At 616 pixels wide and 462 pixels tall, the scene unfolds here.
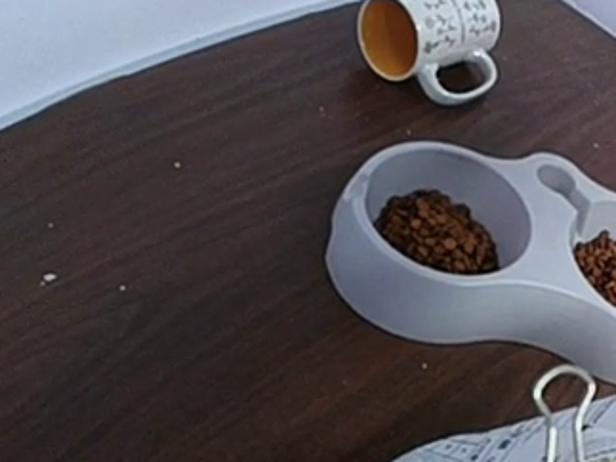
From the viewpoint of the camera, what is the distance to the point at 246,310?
42.7 centimetres

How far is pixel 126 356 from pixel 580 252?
0.341 m

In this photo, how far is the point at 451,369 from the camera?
0.410m

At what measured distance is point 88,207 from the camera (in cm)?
47.6

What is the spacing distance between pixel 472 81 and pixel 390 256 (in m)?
0.310

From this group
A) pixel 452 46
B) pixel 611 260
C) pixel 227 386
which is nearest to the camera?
pixel 227 386

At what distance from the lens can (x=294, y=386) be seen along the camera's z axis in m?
0.393

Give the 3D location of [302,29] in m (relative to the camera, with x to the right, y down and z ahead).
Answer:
(-0.011, -0.214, 0.668)

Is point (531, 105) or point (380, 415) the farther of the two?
point (531, 105)

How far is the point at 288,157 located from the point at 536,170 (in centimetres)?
20.0

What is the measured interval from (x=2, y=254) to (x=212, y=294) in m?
0.162

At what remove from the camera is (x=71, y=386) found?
1.241ft

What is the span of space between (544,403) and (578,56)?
491mm

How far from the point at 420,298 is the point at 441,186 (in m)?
0.123

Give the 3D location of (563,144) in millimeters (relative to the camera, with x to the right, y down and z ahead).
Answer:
(246, -89, 589)

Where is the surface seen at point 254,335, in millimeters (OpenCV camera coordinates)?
(-35, 67, 415)

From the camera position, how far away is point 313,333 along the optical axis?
1.380 ft

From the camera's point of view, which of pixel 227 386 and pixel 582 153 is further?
pixel 582 153

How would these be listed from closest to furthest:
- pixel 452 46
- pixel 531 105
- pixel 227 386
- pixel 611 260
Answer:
pixel 227 386, pixel 611 260, pixel 452 46, pixel 531 105

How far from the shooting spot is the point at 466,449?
23.6cm

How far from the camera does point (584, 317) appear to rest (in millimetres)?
400

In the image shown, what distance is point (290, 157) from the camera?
1.739 feet

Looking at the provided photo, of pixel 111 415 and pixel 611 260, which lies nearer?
pixel 111 415
